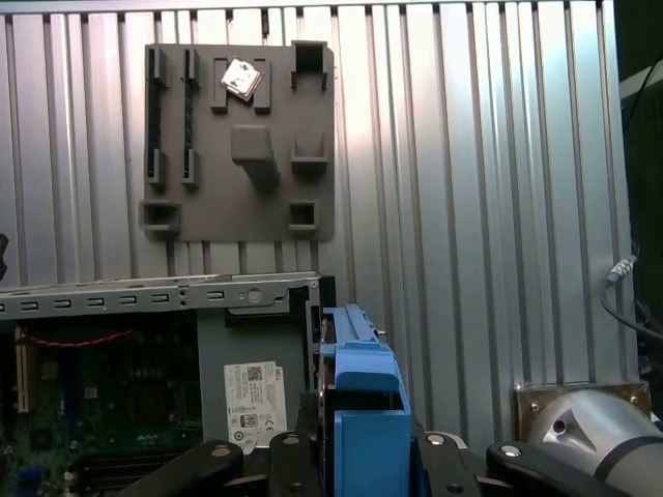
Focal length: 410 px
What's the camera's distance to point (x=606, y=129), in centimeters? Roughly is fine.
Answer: roughly 49 centimeters
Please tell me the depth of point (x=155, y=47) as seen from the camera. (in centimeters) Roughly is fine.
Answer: roughly 43 centimeters
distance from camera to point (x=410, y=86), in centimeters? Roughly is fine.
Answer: roughly 47 centimeters
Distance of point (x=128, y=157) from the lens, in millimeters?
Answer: roughly 454 millimeters
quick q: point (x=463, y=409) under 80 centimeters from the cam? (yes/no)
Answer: yes
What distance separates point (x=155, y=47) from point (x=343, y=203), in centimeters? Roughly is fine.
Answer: roughly 26 centimeters
